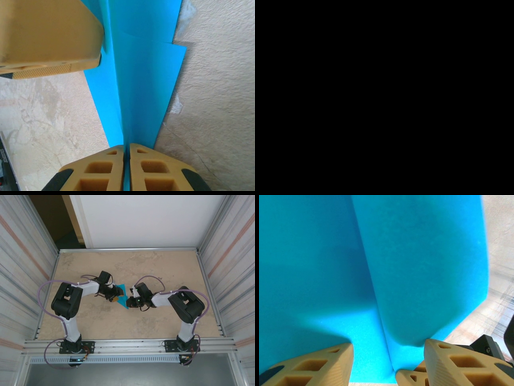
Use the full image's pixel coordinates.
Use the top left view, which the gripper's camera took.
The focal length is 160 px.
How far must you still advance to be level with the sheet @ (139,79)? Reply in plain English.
The sheet @ (139,79) lies ahead of the gripper tips, along the gripper axis, by 11 millimetres.

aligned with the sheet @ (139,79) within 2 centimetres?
no

